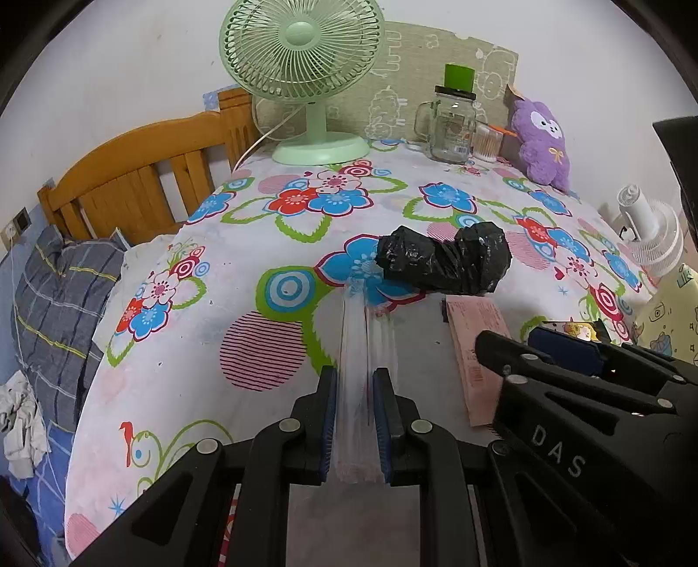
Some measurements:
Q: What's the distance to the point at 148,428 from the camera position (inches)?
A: That's 4.6 inches.
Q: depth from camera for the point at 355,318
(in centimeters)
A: Approximately 14.1 centimeters.
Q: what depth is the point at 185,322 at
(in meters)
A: I'd say 0.171 meters.
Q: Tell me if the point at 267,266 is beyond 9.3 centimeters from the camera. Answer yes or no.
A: Yes
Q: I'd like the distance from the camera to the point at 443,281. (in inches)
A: The point at 443,281 sits about 7.0 inches away.
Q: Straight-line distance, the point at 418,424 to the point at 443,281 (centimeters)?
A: It's about 12.3 centimeters.
